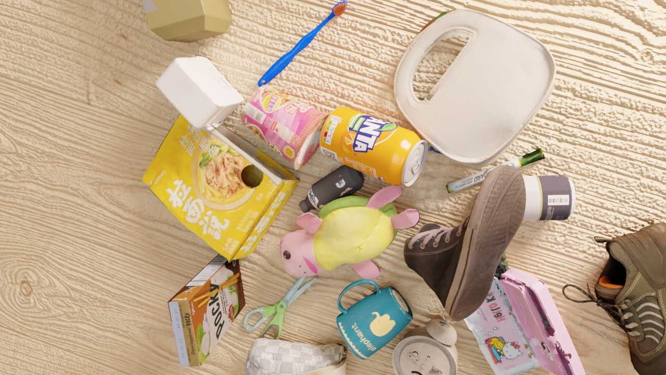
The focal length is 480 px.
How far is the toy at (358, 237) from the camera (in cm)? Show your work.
Edges: (281, 253), (419, 219)
Actual size parallel to the image plane ≈ 22.1 cm
Apparent size = √((419 - 281)² + (253 - 219)²) = 142 px
Distance from the camera = focal length · actual size / apparent size = 480 · 22.1 / 142 = 74.7 cm
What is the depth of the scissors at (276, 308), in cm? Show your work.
Edges: (301, 276), (262, 337)
Actual size parallel to the image plane ≈ 12.6 cm
Apparent size = √((301 - 262)² + (337 - 276)²) = 72 px
Distance from the camera = focal length · actual size / apparent size = 480 · 12.6 / 72 = 84.0 cm
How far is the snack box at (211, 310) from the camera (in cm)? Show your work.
Edges: (238, 262), (176, 349)
Actual size parallel to the image plane ≈ 16.8 cm
Apparent size = √((238 - 176)² + (349 - 262)²) = 107 px
Distance from the camera = focal length · actual size / apparent size = 480 · 16.8 / 107 = 75.4 cm
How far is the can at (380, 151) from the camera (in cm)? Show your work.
Edges: (322, 128), (423, 166)
Actual size parallel to the image plane ≈ 15.5 cm
Apparent size = √((423 - 322)² + (166 - 128)²) = 108 px
Distance from the camera = focal length · actual size / apparent size = 480 · 15.5 / 108 = 68.9 cm
